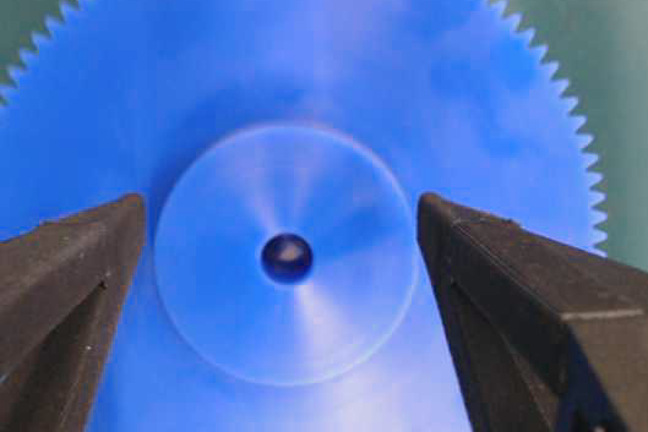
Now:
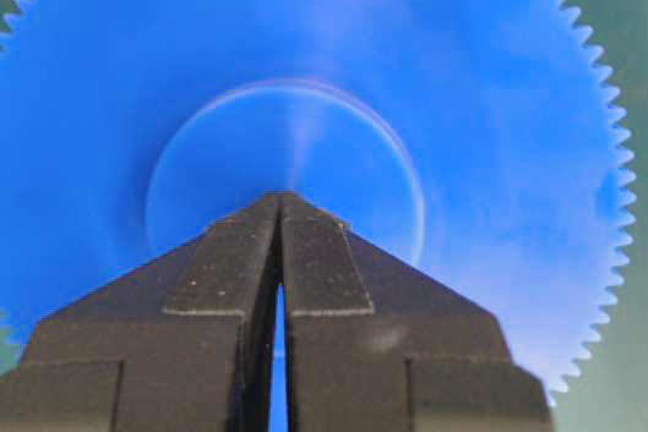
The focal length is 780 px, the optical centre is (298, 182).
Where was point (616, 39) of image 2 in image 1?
[614, 135]
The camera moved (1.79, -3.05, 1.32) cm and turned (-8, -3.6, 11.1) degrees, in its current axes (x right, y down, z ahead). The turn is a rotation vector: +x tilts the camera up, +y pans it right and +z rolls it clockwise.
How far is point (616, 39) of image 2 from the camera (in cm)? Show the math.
Match in image 1: (614, 135)
Lens distortion: small
Without the rotation = (614, 135) rotated by (8, 3.6, -11.1) degrees = (654, -47)
Disparity in y = -47 - 39 = -86 px
Pixels from centre = -47 - 182 = -229 px
Depth = (focal length × move down - pixels from centre × move ahead) / disparity = (780 × (-3.05) - (-229) × 1.32) / (-86) = (-2379 - (-302.28)) / (-86) = -2076.72 / (-86) = 24.1 cm
